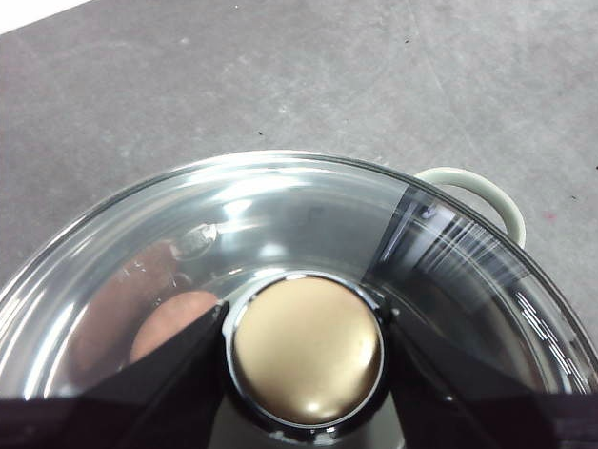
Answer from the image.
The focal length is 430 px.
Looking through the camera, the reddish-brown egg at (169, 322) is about 7.2 inches away.
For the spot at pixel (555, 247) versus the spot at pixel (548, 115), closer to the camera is the spot at pixel (555, 247).
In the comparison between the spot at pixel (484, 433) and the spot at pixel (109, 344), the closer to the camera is the spot at pixel (484, 433).
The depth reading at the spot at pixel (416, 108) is 17.8 inches.
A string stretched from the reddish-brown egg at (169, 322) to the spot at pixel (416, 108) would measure 14.3 inches.
